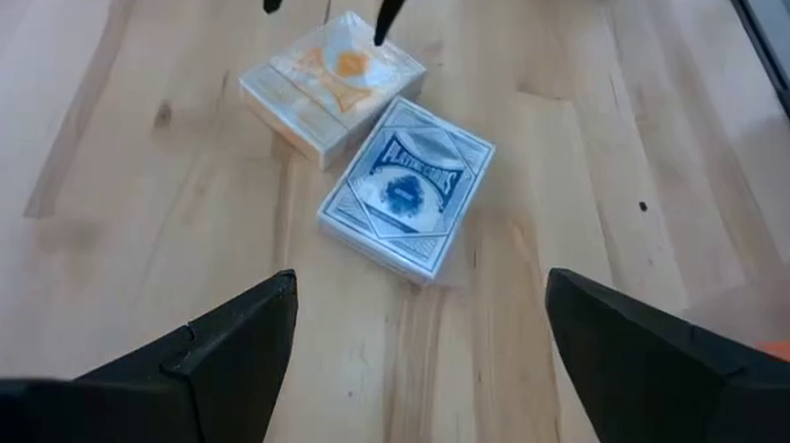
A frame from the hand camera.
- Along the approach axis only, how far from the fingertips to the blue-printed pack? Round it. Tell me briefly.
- It's 4 inches.
